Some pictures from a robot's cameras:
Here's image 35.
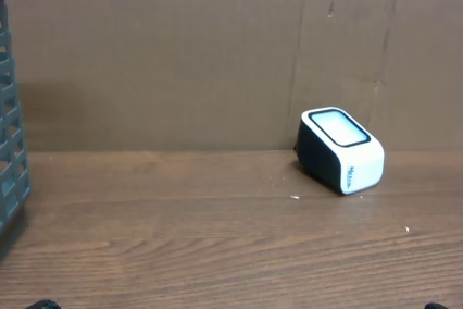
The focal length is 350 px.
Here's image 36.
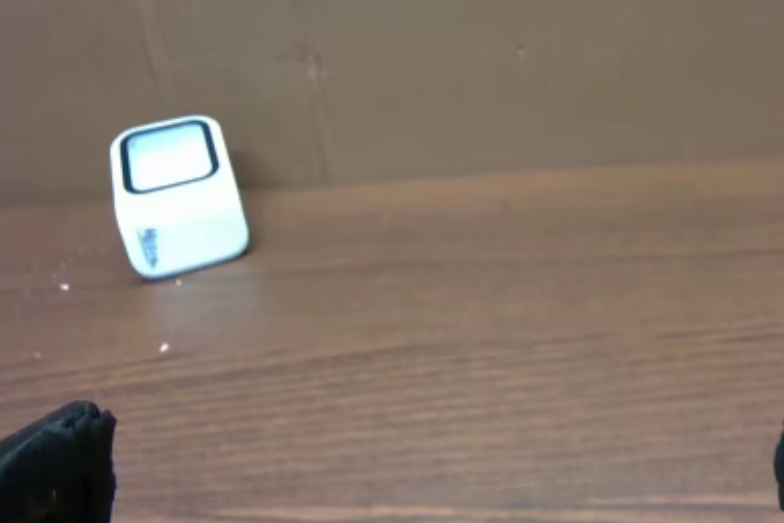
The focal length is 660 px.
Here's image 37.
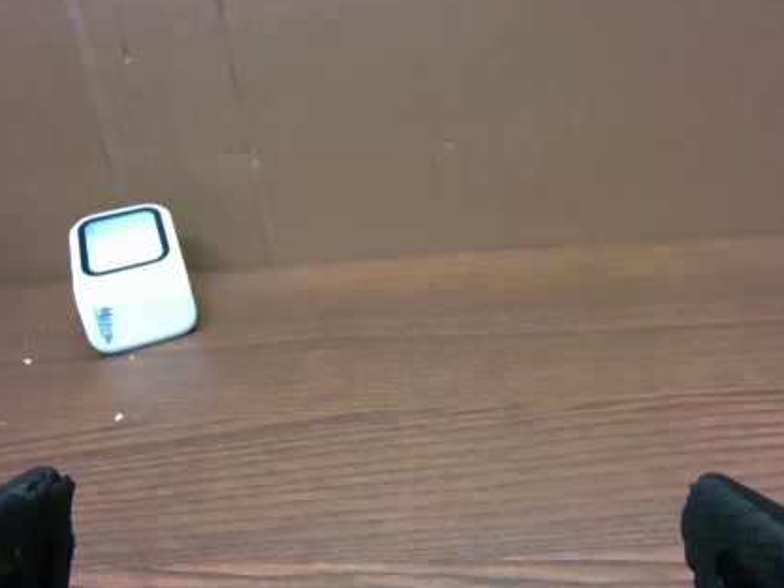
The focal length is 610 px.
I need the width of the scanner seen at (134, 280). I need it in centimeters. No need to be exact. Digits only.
9
